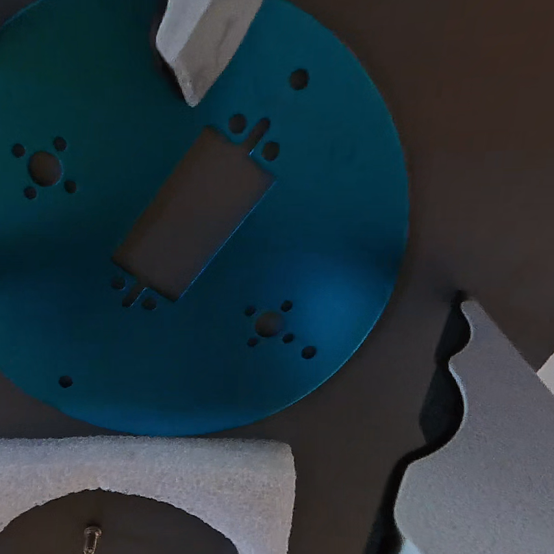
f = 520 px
Looking through the camera, the spot at pixel (499, 98) is about 13.4 centimeters away.
The Euclidean distance from the spot at pixel (295, 15) to the spot at pixel (238, 13) measures 3.8 centimeters.
When the spot at pixel (117, 241) and the spot at pixel (262, 357) are compared by distance to the camera, the closer is the spot at pixel (117, 241).
The estimated depth of the spot at pixel (238, 13) from the camera is 8.3 centimeters.
The estimated depth of the spot at pixel (295, 15) from the camera is 11.6 centimeters.
